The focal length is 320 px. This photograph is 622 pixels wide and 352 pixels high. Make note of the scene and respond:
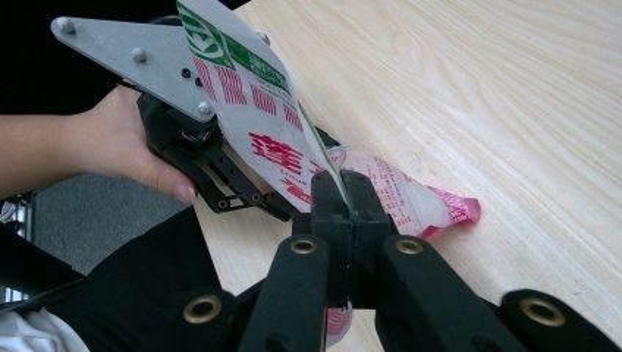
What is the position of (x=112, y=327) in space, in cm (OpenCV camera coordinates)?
(-19.3, 14.7, 30.8)

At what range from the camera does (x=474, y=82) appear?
0.266 meters

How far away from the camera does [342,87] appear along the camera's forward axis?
0.979 ft

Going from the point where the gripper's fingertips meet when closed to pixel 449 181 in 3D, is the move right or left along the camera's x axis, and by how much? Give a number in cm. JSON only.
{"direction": "right", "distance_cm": 9.3}

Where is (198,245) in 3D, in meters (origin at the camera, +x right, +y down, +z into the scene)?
(-0.125, 0.077, 0.357)

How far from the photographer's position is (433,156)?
24.4 centimetres

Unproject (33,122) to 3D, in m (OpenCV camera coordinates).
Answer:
(-0.212, -0.042, 0.242)

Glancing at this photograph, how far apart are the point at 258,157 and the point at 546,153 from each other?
0.680 feet

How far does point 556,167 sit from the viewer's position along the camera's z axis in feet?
0.719

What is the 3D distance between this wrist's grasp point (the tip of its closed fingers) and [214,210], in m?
0.130

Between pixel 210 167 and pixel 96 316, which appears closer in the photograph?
pixel 210 167

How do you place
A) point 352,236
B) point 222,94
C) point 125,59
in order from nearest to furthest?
1. point 352,236
2. point 222,94
3. point 125,59

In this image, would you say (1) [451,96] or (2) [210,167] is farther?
(1) [451,96]

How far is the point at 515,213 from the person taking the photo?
8.32 inches

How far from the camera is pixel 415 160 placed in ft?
0.808

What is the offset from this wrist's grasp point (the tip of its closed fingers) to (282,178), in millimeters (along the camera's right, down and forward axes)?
(-22, -8, 42)

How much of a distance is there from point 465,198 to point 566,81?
133 millimetres

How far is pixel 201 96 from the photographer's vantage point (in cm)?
15.7

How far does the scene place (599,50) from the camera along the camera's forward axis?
0.254 metres

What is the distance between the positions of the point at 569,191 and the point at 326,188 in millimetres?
198

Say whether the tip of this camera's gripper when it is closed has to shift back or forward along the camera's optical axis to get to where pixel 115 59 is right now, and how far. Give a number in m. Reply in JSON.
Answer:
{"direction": "forward", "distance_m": 0.029}

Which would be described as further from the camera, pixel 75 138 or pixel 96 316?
pixel 96 316

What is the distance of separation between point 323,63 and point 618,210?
0.255m

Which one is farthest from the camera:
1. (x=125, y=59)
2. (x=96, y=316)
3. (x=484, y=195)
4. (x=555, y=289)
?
(x=96, y=316)

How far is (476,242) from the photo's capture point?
0.684 ft

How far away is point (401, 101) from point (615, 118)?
0.149 m
